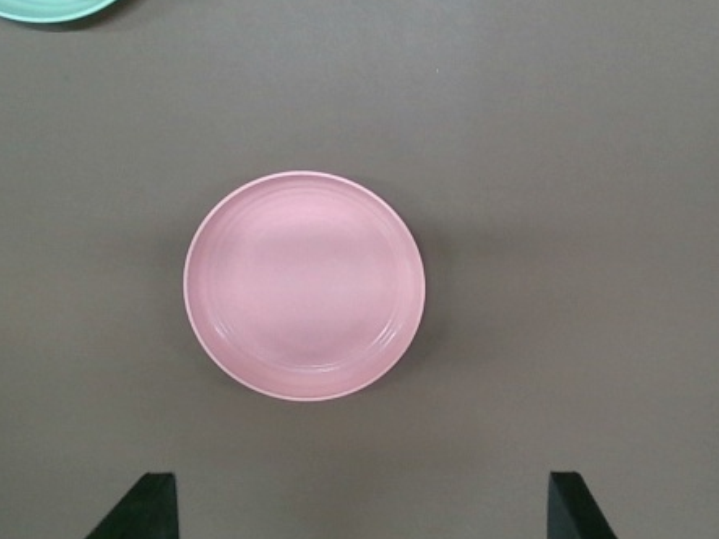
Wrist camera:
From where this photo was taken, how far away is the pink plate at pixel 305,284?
The pink plate at pixel 305,284 sits about 54.8 cm away.
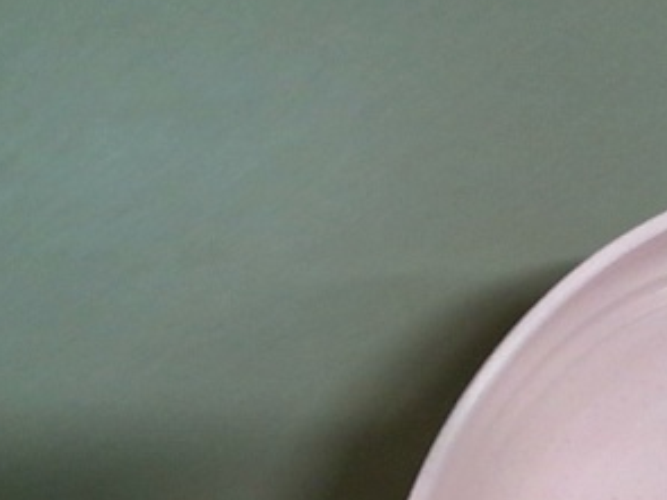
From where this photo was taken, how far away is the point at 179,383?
The point at 179,383 sits about 18.7 cm away.
